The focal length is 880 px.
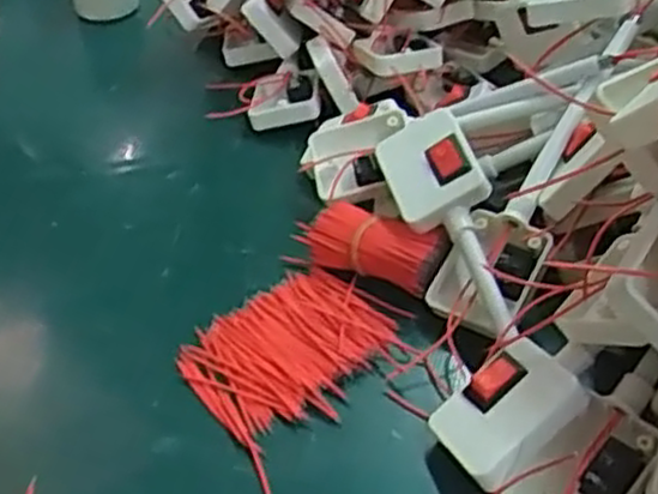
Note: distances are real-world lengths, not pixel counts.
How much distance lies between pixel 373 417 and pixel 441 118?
0.132 meters

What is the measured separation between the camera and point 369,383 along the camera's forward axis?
1.093ft

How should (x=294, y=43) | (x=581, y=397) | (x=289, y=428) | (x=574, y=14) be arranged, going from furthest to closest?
(x=294, y=43) → (x=574, y=14) → (x=289, y=428) → (x=581, y=397)

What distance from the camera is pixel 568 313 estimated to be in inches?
11.42

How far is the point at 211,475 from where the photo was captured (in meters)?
0.304

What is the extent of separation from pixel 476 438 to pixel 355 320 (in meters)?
0.085

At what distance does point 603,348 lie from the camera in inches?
11.36

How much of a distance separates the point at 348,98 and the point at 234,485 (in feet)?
0.734

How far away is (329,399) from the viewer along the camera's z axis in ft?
1.075

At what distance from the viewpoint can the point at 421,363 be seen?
339mm

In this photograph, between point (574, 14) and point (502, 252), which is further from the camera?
point (574, 14)

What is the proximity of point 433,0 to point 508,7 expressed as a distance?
4.5cm

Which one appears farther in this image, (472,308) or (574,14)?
(574,14)

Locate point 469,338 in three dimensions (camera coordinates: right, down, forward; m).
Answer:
(0.055, 0.036, 0.341)

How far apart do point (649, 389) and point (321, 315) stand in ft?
0.424

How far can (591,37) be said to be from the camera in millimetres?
409

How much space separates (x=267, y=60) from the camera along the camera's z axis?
52.6 centimetres

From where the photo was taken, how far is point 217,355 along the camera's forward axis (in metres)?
0.345

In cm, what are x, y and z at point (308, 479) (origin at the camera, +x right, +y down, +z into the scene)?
(-0.7, 7.9, 30.1)

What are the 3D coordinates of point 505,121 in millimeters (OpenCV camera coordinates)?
(78, -56, 389)

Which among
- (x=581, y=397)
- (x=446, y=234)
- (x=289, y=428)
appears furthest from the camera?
(x=446, y=234)

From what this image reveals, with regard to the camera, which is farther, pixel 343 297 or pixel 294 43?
pixel 294 43

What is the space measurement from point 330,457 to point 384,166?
0.132 metres
